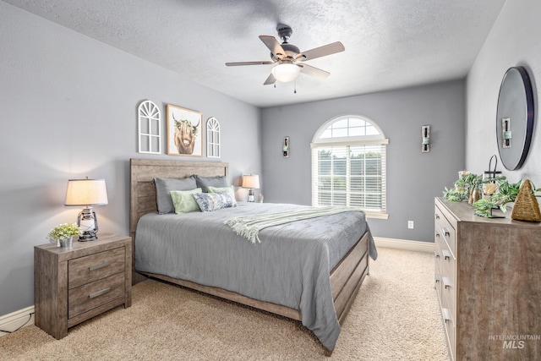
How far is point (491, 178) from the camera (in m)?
1.81
